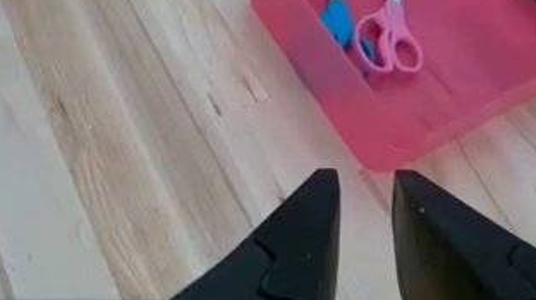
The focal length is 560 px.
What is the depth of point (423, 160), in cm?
37.7
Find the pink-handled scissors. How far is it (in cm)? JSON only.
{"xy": [380, 28], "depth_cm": 41.8}
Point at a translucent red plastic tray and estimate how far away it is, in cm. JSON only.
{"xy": [523, 9], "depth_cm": 48.4}
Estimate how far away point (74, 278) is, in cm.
28.3
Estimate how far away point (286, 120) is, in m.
0.367
